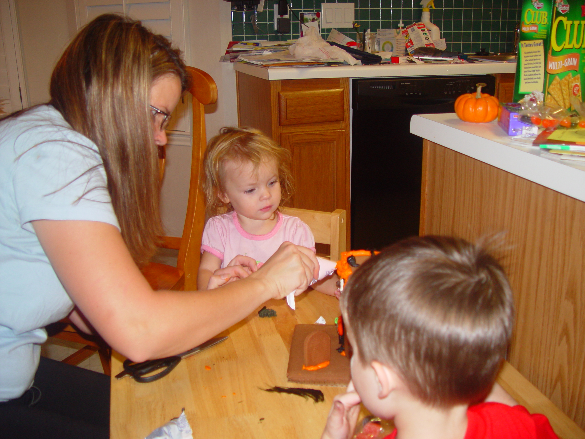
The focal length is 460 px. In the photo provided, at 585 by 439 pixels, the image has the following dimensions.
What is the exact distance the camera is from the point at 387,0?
9.27 feet

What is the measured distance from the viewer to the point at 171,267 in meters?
1.76

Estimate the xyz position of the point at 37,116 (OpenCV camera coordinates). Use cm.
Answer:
(-42, -17, 76)

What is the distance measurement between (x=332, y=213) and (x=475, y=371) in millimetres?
811

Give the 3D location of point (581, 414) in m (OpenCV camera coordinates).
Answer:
(0.45, 0.31, 0.73)

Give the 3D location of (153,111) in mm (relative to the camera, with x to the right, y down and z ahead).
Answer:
(-256, -200, 855)

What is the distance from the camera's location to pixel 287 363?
0.76 m

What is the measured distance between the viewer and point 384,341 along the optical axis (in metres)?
0.52

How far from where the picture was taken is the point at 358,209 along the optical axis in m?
2.49

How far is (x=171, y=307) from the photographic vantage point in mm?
661

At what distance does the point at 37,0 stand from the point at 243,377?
9.71 ft

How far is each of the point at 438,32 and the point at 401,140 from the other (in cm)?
95

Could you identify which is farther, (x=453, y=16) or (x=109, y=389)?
(x=453, y=16)

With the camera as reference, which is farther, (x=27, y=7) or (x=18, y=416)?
(x=27, y=7)

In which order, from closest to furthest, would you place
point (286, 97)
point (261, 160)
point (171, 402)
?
point (171, 402), point (261, 160), point (286, 97)

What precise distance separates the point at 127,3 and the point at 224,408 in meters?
2.57

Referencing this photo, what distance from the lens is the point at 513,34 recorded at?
3035mm

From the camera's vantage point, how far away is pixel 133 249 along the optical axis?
891 millimetres

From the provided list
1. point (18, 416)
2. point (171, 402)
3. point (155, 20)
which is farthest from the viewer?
point (155, 20)

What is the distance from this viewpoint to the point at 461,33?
298 cm

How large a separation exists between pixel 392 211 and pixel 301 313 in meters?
1.70

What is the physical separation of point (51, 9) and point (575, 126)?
2.97 meters

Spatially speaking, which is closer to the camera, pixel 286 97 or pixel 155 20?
pixel 286 97
